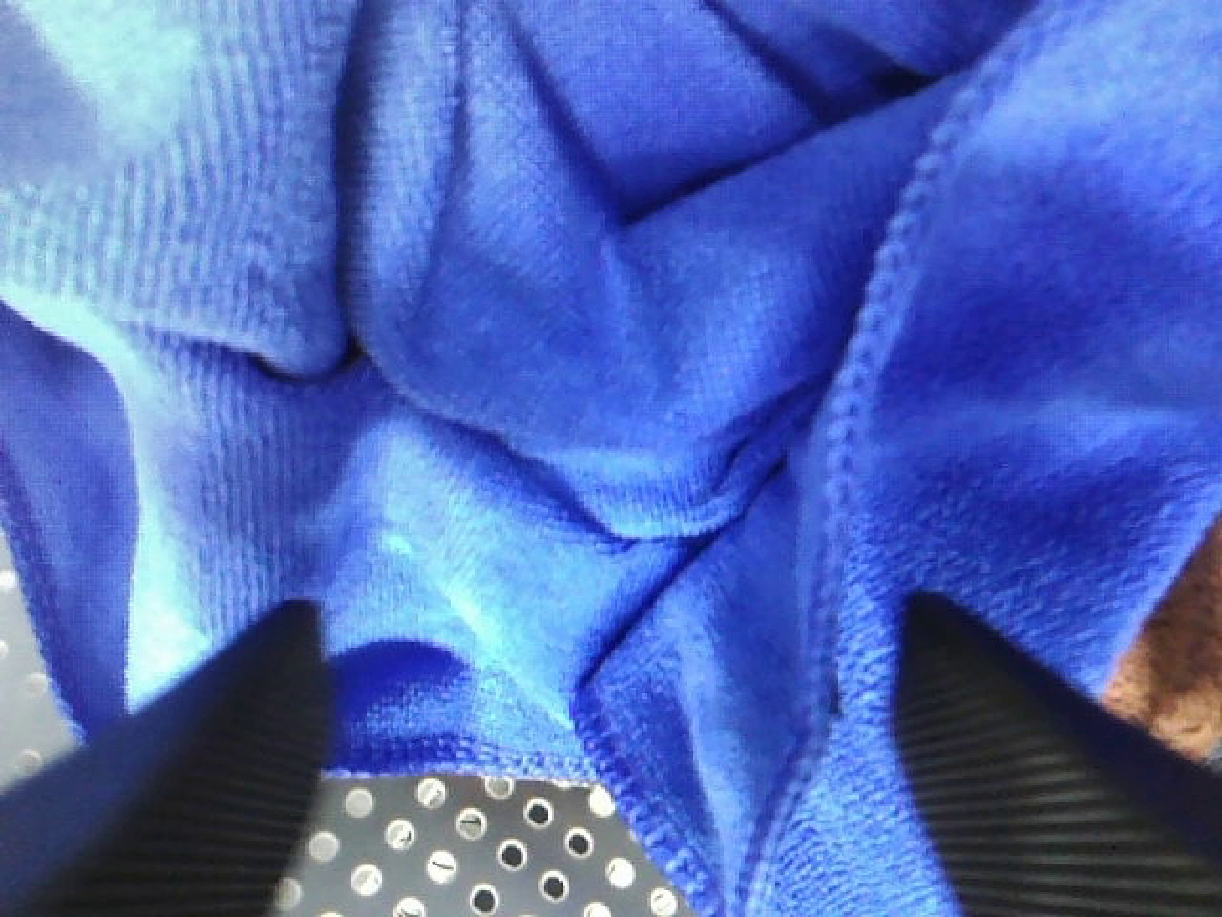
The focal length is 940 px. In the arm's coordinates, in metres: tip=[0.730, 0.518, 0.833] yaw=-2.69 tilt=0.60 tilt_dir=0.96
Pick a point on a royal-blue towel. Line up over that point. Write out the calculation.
Royal-blue towel: at (631, 342)
Going straight down, the gripper lands at: (679, 564)
Gap right in the image ≈ -0.007 m
Gap up in the image ≈ 0.039 m
Image right, in the arm's axes = (cos(yaw), sin(yaw)) = (cos(-2.69), sin(-2.69)) = (-0.900, -0.436)
Image up, in the arm's axes = (-sin(yaw), cos(yaw)) = (0.436, -0.900)
Move = gap right * image right + gap up * image up = -0.007 * (-0.900, -0.436) + 0.039 * (0.436, -0.900) = (0.023, -0.032) m
New position = tip + move = (0.730, 0.518) + (0.023, -0.032) = (0.753, 0.486) m
Distance to move = sqrt(0.023^2 + (-0.032)^2) = 0.039 m
Already lined up (within 0.02 m)? 0.039 >= 0.02, so no
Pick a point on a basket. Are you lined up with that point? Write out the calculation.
Basket: at (459, 849)
Going straight down, the gripper lands at: (679, 564)
Gap right in the image ≈ -0.034 m
Gap up in the image ≈ -0.082 m
Image right, in the arm's axes = (cos(yaw), sin(yaw)) = (cos(-2.69), sin(-2.69)) = (-0.900, -0.436)
Image up, in the arm's axes = (-sin(yaw), cos(yaw)) = (0.436, -0.900)
Move = gap right * image right + gap up * image up = -0.034 * (-0.900, -0.436) + (-0.082) * (0.436, -0.900) = (-0.005, 0.089) m
New position = tip + move = (0.730, 0.518) + (-0.005, 0.089) = (0.725, 0.607) m
Distance to move = sqrt((-0.005)^2 + 0.089^2) = 0.089 m
Lined up (within 0.02 m)? 0.089 >= 0.02, so no
